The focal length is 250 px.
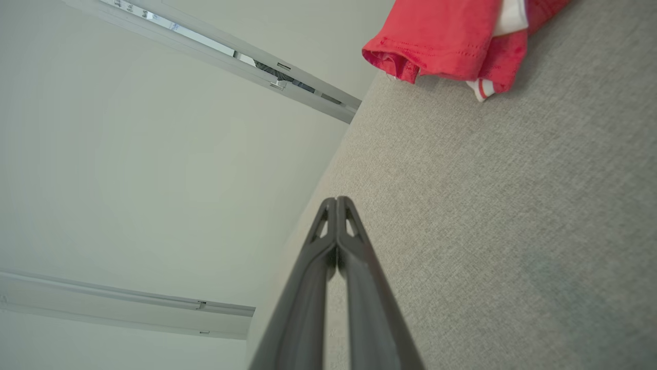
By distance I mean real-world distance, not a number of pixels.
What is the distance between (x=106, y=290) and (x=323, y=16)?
49.17 inches

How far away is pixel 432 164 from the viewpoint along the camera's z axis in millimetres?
209

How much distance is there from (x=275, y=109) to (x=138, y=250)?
2.384 feet

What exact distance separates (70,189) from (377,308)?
3.418 ft

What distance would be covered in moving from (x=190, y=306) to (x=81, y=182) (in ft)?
2.172

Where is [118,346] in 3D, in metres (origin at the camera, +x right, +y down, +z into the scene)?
(-0.714, 0.563, 0.832)

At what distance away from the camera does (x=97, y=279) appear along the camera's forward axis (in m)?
0.936

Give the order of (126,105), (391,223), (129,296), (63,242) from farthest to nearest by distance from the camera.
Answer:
(129,296)
(63,242)
(126,105)
(391,223)

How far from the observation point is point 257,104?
0.707 meters

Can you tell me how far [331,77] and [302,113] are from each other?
128 millimetres

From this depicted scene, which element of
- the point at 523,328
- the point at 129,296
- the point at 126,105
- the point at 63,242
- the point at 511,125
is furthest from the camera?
the point at 129,296

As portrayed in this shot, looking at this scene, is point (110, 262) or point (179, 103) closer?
point (179, 103)

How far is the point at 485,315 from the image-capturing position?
0.141m

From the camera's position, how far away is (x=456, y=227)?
173 mm

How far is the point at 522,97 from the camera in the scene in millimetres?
157

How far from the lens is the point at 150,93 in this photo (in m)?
0.642

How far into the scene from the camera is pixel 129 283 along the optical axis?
0.978 meters

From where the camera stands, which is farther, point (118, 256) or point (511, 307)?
point (118, 256)

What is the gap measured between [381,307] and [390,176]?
20.6 cm

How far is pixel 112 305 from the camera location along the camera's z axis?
0.933 metres

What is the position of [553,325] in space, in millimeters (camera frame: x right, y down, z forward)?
(107, 67, 114)

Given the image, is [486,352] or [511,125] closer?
[486,352]

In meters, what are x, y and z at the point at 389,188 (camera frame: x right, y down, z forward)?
(0.062, 0.006, 0.250)
